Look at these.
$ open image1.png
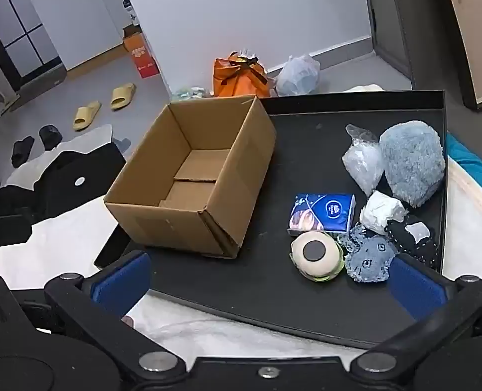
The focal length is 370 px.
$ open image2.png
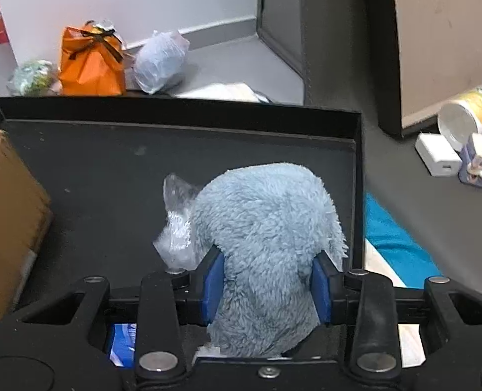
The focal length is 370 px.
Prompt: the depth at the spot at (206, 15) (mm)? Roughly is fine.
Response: 1235

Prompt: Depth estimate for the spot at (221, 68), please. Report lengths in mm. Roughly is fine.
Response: 1231

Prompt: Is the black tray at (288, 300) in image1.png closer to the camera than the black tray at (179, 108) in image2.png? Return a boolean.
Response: false

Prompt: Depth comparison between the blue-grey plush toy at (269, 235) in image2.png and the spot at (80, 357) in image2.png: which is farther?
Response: blue-grey plush toy at (269, 235) in image2.png

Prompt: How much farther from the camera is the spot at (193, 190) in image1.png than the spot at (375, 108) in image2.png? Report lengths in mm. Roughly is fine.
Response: 125

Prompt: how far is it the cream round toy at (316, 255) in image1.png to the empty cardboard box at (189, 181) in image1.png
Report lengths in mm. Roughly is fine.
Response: 247

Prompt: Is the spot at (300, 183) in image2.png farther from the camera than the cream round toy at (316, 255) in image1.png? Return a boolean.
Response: false

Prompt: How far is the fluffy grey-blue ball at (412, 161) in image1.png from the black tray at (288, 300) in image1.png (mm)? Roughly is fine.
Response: 195

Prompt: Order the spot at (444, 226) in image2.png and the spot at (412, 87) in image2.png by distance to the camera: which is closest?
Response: spot at (444, 226) in image2.png

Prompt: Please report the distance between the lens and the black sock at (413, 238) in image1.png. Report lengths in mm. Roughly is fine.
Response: 344

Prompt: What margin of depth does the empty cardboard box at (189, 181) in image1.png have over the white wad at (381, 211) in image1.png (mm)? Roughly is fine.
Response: 176

